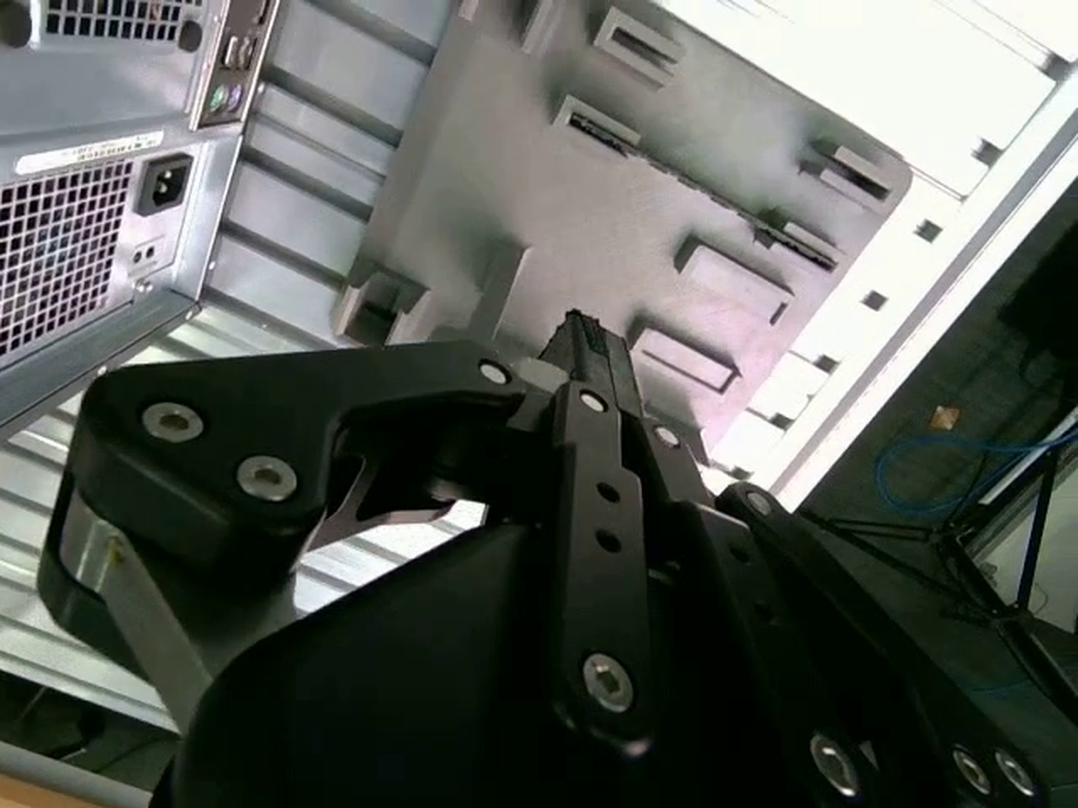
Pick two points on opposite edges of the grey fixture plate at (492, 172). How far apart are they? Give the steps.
Actual size: about 21.6 cm
Edges: (409, 127), (826, 296)
Apparent size = sqrt((826 - 409)^2 + (296 - 127)^2) = 450 px
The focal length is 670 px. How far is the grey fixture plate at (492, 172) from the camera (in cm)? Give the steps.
Distance from the camera = focal length * actual size / apparent size = 670 * 21.6 / 450 = 32.2 cm
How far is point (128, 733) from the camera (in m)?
1.857
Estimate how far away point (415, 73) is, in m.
0.300
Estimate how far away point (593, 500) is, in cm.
9.3
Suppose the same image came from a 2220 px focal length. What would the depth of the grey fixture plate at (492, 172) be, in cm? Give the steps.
Distance from the camera = focal length * actual size / apparent size = 2220 * 21.6 / 450 = 106.6 cm
